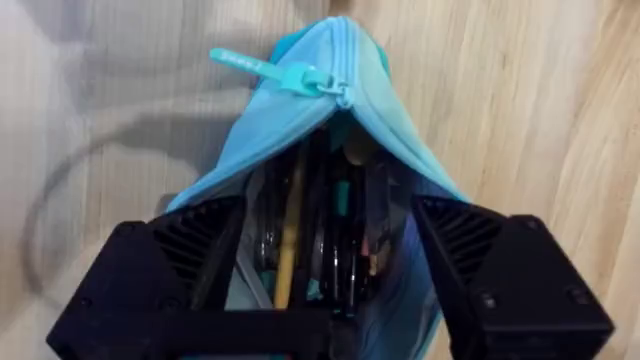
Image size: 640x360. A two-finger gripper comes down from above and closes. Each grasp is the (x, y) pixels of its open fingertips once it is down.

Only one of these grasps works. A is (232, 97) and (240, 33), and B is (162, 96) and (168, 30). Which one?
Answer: A

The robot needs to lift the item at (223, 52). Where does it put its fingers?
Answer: [[229, 88], [244, 41]]

